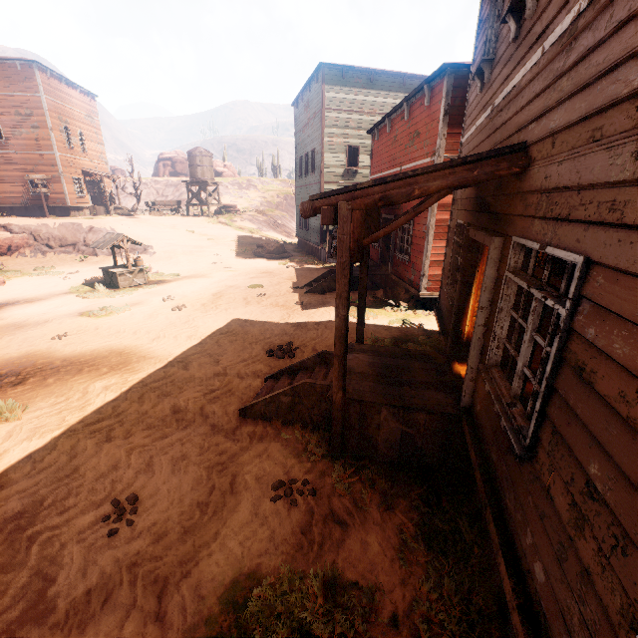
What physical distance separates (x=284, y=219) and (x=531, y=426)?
138 feet

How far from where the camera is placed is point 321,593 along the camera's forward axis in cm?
301

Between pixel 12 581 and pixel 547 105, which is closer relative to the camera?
pixel 547 105

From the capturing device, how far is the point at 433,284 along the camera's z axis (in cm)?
1043

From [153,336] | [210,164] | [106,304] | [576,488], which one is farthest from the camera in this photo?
[210,164]

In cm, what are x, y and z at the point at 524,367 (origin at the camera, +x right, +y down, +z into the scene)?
(184, 43, 284)

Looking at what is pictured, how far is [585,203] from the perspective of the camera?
2.03m

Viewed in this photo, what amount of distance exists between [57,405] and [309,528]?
544 centimetres

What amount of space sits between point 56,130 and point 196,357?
30.4 m

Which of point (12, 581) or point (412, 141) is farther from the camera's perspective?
point (412, 141)

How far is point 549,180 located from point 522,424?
1.99 metres

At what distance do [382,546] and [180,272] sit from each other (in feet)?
57.7

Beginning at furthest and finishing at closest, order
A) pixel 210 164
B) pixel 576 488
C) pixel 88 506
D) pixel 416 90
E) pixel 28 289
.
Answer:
pixel 210 164, pixel 28 289, pixel 416 90, pixel 88 506, pixel 576 488

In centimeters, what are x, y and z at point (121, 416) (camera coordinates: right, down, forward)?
(-359, 176, 578)

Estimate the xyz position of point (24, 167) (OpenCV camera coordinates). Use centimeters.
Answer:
(-2407, -1234, 2606)

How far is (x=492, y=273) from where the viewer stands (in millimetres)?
3754

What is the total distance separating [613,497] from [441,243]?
9366 mm

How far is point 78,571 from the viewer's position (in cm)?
335

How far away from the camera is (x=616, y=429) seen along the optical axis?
1.57 metres

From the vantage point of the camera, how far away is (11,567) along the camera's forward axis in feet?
11.1

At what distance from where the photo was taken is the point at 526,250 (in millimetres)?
3143

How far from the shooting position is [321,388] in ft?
17.0

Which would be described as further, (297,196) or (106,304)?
(297,196)
